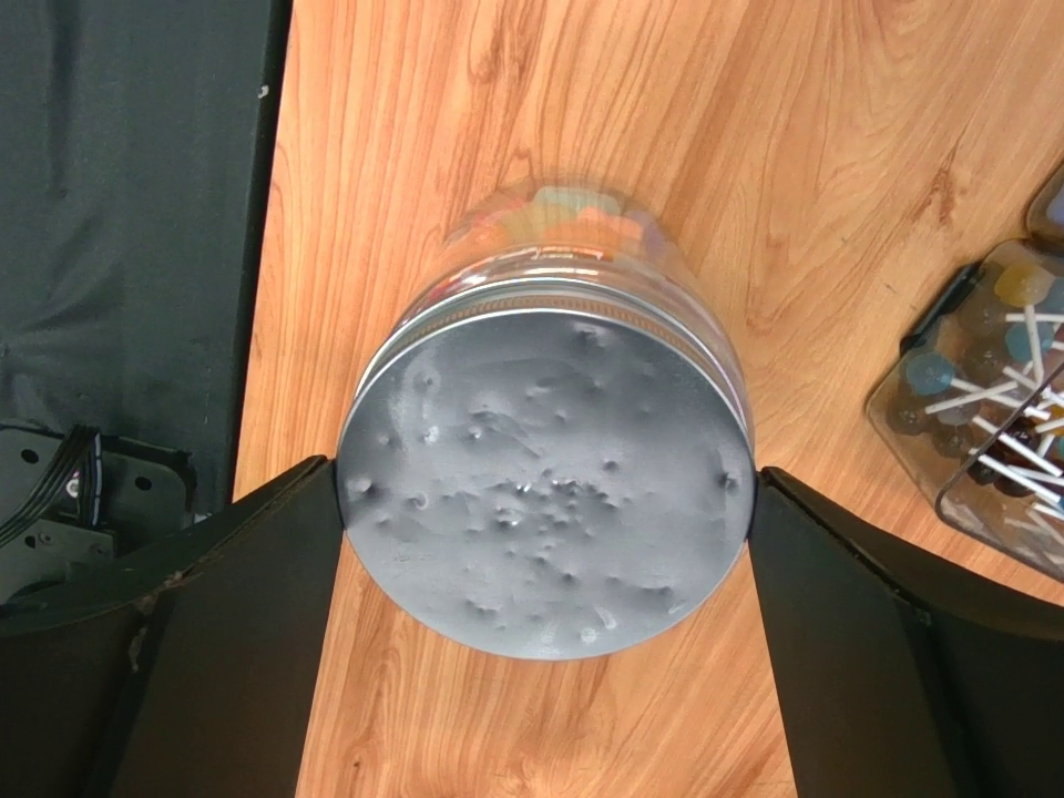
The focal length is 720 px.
Prompt: What's the silver lid's width? I need it in cm. Return JSON.
Response: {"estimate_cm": 7.8}

